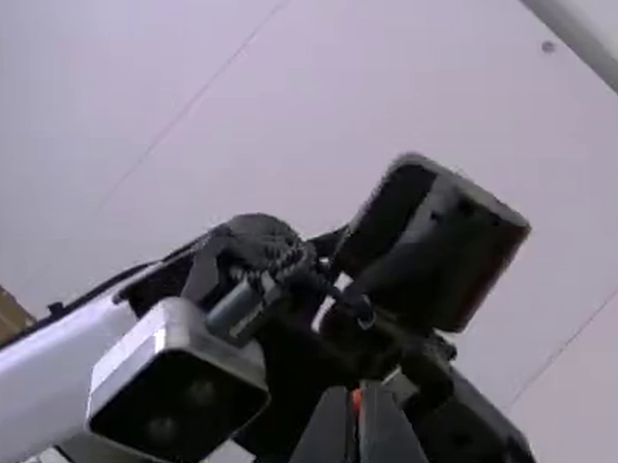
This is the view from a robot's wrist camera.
### Please report the distance between the lens and the point at 310,361. (in inches) Reply in plain English.
The depth is 8.2 inches.

### Check: the point at 242,31 nearer than 10 inches to camera? Answer yes or no.
No.

### In three-dimensional space, how far apart are the point at 37,307 and the point at 474,36? (in inches) Reply in plain English.
My estimate is 27.5 inches.

### What's the spatial distance between the point at 121,185 and the point at 310,361? (in inches) Reply in plain English.
I'd say 27.1 inches.

### In three-dimensional space, how far apart are the point at 434,146 and the point at 242,31? (in inches) Reply in plain English.
Around 11.7 inches, point to point.

### depth from camera for the point at 56,293
(in inches) Reply in plain English.
Depth: 34.1 inches.

